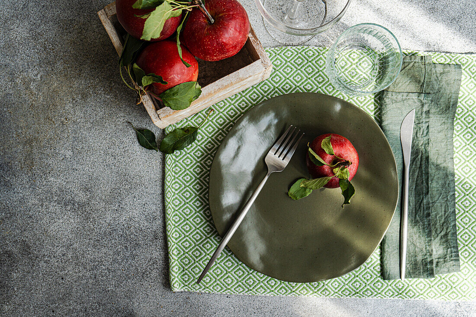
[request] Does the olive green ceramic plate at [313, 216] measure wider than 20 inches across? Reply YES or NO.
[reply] NO
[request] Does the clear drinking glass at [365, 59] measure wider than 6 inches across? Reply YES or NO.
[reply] NO
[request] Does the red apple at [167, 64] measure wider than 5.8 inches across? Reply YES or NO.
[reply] NO
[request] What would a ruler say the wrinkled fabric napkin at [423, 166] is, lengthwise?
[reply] I'd guess 11.2 inches.
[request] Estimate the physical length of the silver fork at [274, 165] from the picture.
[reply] I'd say 8.9 inches.
